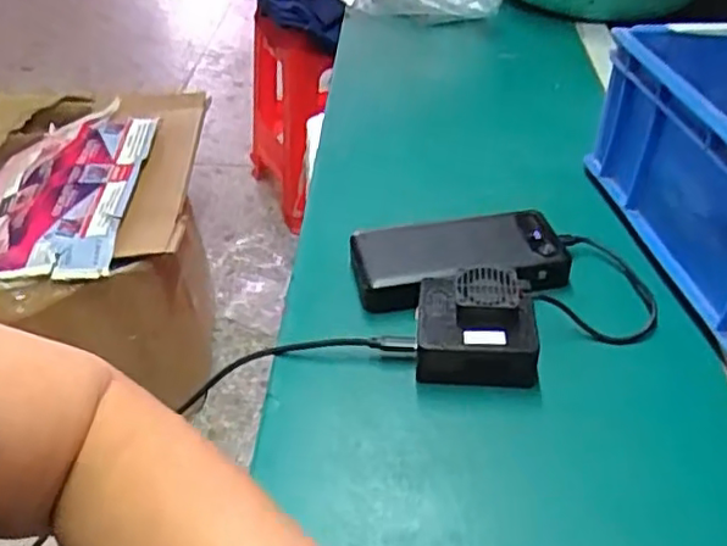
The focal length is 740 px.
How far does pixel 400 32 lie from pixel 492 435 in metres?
0.69

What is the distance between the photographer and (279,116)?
1.96m

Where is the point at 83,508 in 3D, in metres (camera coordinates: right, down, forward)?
(-0.112, 0.095, 0.296)

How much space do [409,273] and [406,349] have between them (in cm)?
6.5

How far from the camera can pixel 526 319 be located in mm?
471

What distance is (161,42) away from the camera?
2.63 m

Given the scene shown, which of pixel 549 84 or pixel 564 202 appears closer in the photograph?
pixel 564 202

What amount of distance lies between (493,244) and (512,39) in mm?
485

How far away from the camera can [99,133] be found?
140.1 centimetres

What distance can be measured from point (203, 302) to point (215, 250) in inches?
11.83

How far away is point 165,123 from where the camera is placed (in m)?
1.49

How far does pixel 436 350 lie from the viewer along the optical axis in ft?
1.53

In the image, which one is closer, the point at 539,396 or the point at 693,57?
the point at 539,396

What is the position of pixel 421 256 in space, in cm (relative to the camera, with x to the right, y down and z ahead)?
(4.3, -1.2, 54.6)

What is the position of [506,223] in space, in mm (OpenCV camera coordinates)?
(113, -39, 582)

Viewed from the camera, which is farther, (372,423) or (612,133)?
(612,133)

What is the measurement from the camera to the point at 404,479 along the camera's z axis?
425 mm

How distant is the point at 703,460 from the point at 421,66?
0.65 metres

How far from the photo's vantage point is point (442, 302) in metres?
0.49

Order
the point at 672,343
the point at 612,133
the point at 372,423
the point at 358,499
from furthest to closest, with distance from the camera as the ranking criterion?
the point at 612,133
the point at 672,343
the point at 372,423
the point at 358,499

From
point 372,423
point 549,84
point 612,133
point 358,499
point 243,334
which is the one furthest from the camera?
point 243,334

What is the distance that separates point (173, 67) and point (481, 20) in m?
1.92

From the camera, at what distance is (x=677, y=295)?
544mm
